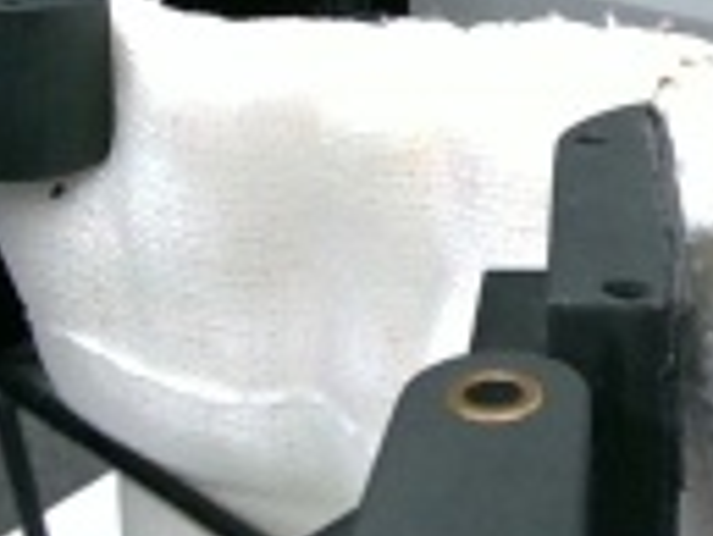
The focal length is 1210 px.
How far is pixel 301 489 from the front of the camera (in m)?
0.172

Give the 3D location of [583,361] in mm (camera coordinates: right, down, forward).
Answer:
(14, 6, 75)

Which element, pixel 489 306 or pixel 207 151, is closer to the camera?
pixel 489 306

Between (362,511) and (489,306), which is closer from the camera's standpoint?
(362,511)

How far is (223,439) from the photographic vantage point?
0.176 meters

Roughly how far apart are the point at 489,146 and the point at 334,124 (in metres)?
0.027

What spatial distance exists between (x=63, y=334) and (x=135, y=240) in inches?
0.73

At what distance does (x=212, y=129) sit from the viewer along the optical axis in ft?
0.530

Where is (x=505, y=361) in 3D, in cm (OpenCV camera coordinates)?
(0.9, 0.6, 7.2)

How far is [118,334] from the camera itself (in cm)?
17.7

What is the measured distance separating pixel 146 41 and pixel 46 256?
0.033 metres

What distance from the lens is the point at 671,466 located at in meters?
0.077

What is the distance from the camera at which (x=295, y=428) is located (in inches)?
6.67

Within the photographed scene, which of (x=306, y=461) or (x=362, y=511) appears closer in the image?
(x=362, y=511)

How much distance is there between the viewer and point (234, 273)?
16.7cm

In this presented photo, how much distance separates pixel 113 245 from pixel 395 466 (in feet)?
0.373

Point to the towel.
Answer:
[350,185]

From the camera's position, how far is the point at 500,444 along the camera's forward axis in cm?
6.6
